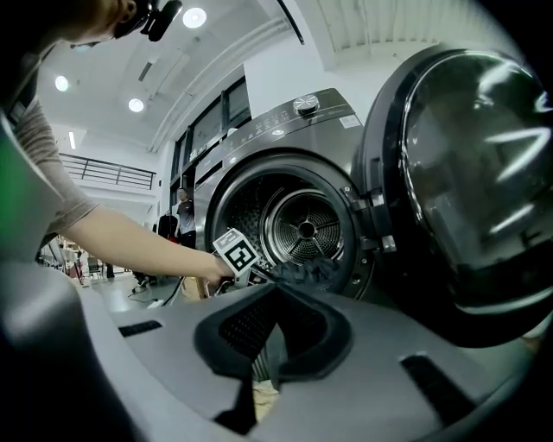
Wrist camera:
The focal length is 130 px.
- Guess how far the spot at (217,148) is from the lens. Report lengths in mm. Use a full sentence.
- The camera sees the spot at (217,148) at a depth of 411 mm.
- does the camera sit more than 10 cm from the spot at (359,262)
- yep
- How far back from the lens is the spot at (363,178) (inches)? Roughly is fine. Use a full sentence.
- The range from the camera to the spot at (363,178) is 7 in.
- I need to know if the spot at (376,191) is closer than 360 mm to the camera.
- yep
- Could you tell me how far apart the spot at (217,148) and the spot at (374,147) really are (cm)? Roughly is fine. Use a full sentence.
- As the crow flies, the spot at (217,148) to the spot at (374,147) is 47 cm.
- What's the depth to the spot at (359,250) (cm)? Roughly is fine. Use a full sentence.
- The distance between the lens and the spot at (359,250) is 22 cm.
